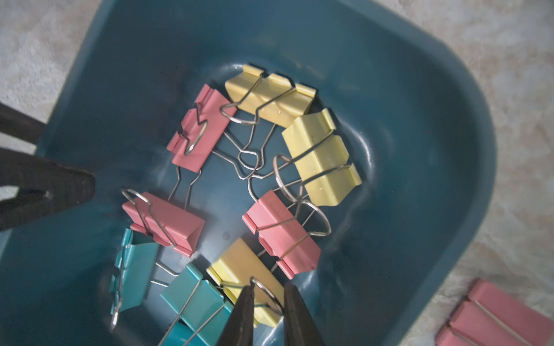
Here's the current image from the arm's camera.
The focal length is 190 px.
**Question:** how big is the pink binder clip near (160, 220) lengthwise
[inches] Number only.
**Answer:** 2.1

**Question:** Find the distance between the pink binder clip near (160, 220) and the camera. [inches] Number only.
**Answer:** 5.1

